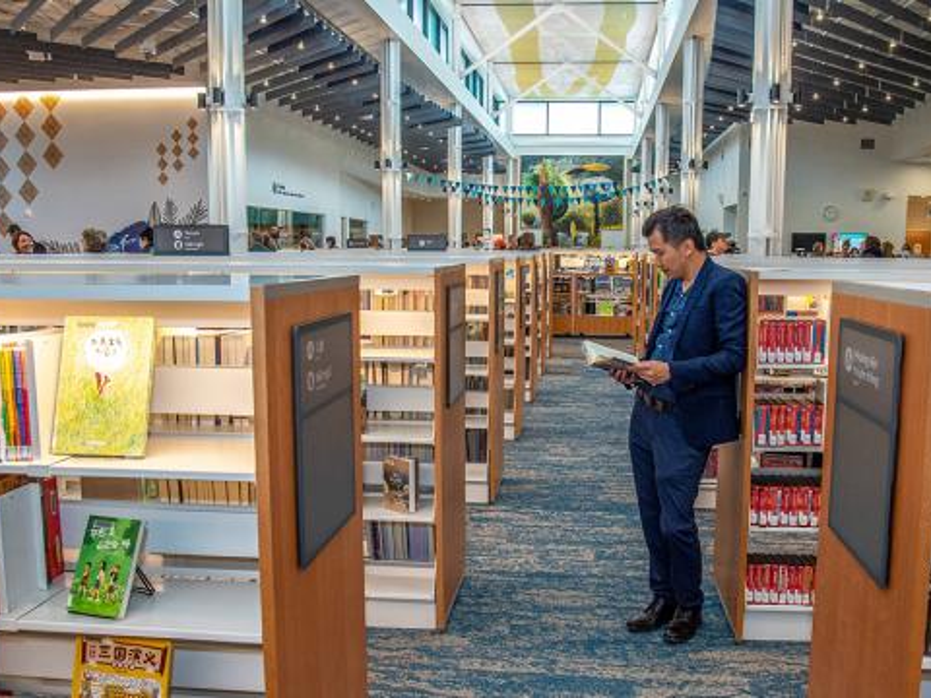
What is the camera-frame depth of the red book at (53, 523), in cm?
273.4
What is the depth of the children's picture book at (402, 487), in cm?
411.3
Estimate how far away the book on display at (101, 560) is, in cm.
255.9
